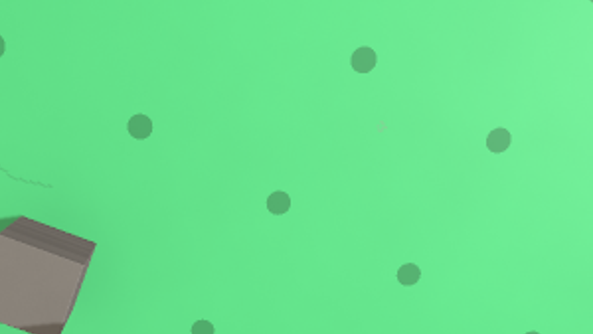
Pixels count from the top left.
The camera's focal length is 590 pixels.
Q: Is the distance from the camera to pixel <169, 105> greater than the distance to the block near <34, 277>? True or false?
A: True
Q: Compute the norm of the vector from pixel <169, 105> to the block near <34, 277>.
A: 2.4 inches
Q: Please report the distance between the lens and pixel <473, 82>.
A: 7.2 inches
